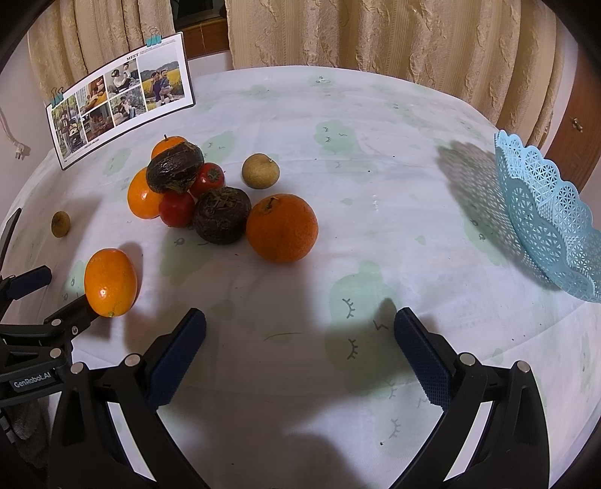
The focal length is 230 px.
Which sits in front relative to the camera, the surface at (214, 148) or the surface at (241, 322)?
the surface at (241, 322)
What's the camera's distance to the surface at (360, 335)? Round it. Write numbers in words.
eleven centimetres
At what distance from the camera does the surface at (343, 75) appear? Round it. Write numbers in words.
thirty-four centimetres
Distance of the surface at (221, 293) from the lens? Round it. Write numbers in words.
twelve centimetres
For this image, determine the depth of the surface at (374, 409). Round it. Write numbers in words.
nine centimetres
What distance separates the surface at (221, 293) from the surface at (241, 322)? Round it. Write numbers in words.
two centimetres
